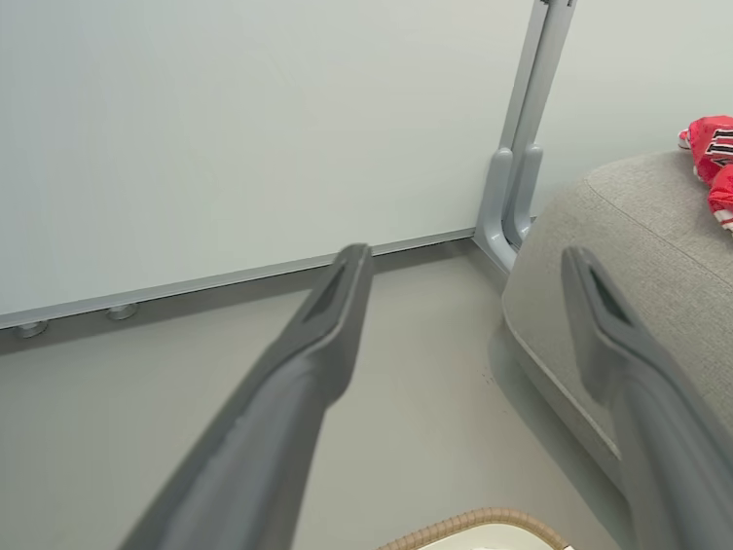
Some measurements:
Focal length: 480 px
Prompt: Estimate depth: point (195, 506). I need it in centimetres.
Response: About 6.6 centimeters.

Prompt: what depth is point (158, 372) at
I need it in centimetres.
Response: About 68.8 centimeters.

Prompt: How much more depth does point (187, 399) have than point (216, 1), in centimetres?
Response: About 12.6 centimeters.

